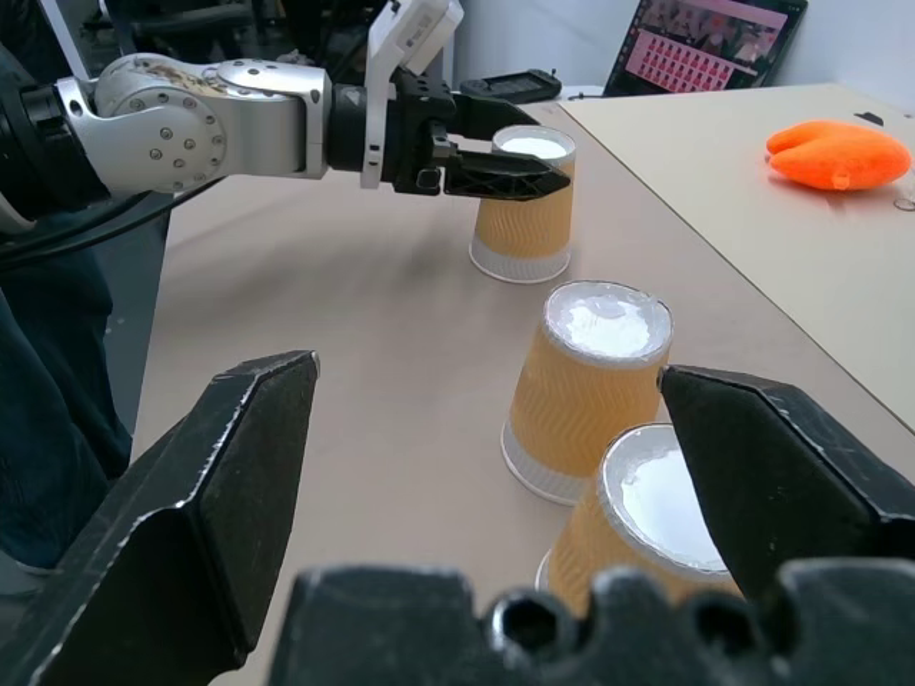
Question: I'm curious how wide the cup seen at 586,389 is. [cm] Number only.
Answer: 5.9

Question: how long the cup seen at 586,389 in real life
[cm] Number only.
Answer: 10.3

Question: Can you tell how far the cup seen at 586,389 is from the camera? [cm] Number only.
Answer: 22.3

